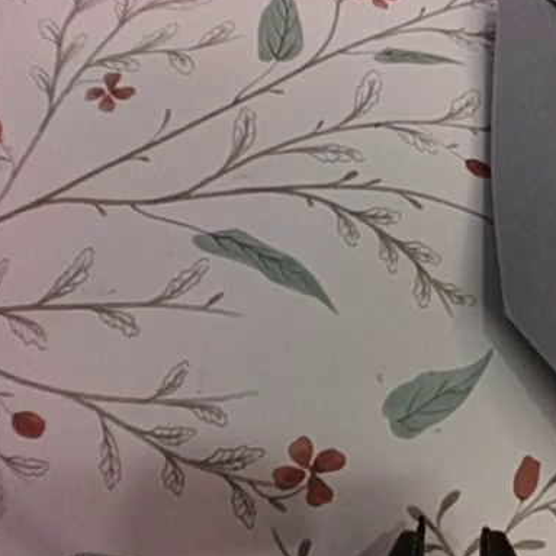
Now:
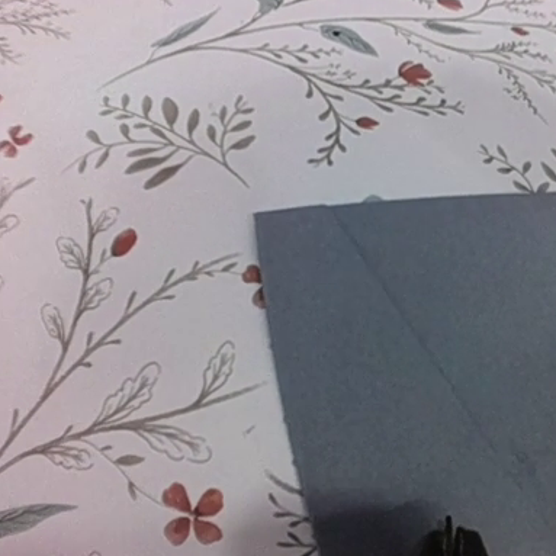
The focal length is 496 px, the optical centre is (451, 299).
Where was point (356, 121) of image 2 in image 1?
out of view
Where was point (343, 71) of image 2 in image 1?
out of view
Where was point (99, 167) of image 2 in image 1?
out of view
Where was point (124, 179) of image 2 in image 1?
out of view
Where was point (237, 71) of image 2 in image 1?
out of view
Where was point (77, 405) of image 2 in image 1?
[469, 20]
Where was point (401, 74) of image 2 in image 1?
out of view
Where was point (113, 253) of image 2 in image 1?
out of view
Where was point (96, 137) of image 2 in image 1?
out of view
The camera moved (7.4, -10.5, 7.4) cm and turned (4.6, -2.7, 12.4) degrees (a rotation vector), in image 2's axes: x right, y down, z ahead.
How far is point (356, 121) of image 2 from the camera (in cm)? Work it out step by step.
Match in image 1: out of view, so can't triangulate
Depth: about 13.6 cm
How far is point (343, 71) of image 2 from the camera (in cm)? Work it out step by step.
Match in image 1: out of view, so can't triangulate
Depth: about 14.3 cm
